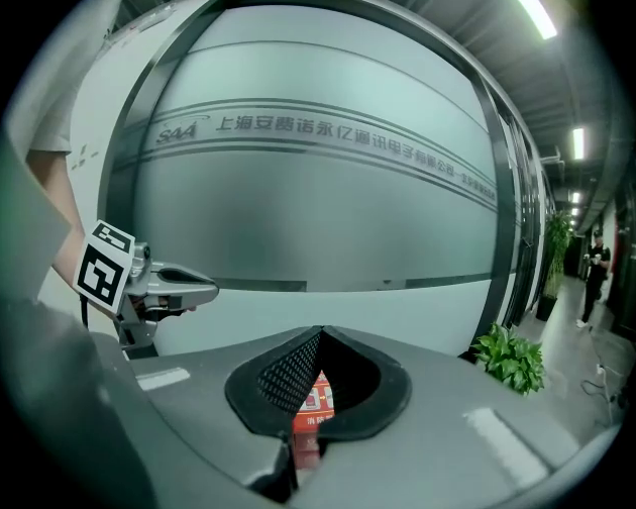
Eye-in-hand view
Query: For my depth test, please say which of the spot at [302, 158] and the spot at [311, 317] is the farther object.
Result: The spot at [311, 317]
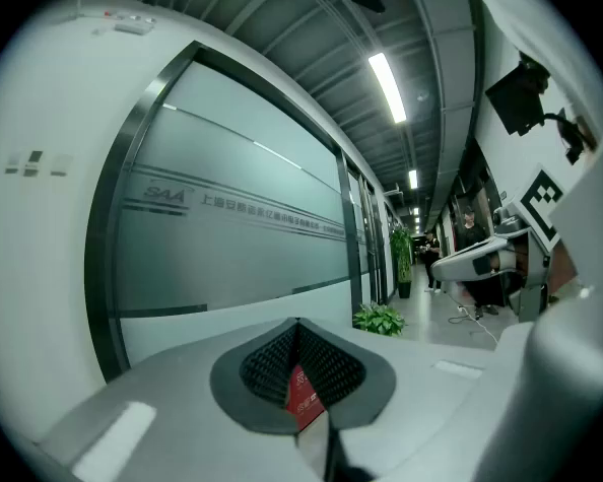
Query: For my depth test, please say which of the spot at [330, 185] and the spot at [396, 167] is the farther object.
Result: The spot at [396, 167]
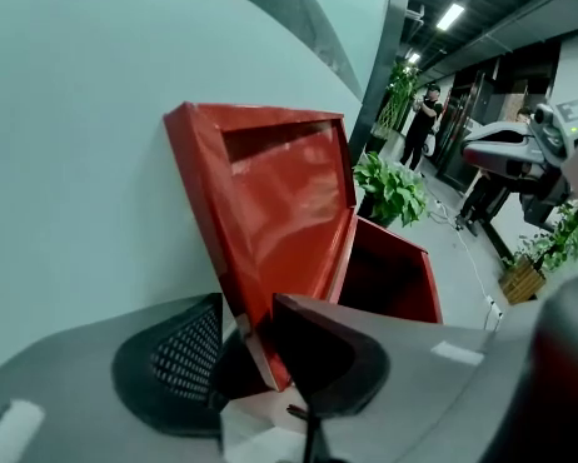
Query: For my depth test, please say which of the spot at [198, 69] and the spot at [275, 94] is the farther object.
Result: The spot at [275, 94]
